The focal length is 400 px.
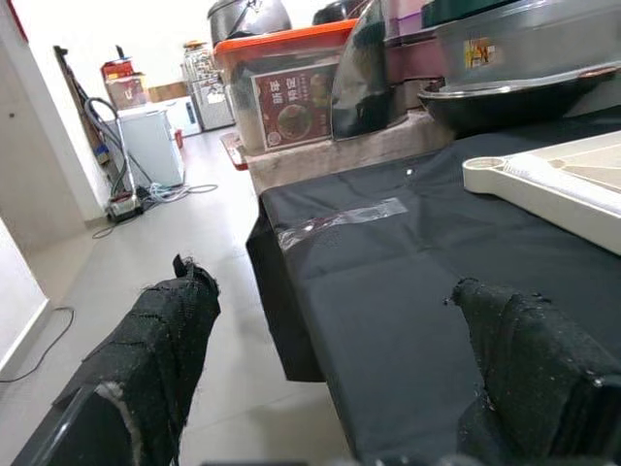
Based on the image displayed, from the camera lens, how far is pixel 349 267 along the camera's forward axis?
0.405 m

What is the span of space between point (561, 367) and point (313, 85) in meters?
0.988

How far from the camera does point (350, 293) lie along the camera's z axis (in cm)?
36.4

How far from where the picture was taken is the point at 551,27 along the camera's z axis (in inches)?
27.12

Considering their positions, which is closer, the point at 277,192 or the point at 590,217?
the point at 590,217

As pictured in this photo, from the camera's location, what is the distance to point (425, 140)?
1.074 metres

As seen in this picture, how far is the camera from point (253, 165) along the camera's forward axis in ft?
3.186

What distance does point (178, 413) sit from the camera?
79mm

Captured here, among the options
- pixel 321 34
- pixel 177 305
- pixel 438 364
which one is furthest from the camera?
pixel 321 34

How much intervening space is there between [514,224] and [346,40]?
71.4 centimetres

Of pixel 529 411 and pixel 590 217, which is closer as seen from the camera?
pixel 529 411

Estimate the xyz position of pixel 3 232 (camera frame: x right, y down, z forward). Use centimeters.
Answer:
(-118.2, -0.3, 148.7)

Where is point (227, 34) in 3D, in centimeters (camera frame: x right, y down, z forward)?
(-30.7, -69.9, 137.8)

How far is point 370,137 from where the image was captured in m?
1.031

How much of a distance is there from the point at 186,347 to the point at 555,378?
7.1 cm

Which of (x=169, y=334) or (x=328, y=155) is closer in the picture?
(x=169, y=334)

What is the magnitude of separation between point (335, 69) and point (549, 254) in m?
0.760

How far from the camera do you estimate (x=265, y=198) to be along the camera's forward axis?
0.684m

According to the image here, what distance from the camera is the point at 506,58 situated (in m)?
0.749

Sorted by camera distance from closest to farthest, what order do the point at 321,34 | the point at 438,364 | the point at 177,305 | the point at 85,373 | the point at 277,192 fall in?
the point at 85,373 < the point at 177,305 < the point at 438,364 < the point at 277,192 < the point at 321,34

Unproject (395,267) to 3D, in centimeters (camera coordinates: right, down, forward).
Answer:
(8.0, 3.4, 39.0)

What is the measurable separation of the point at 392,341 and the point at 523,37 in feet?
2.207
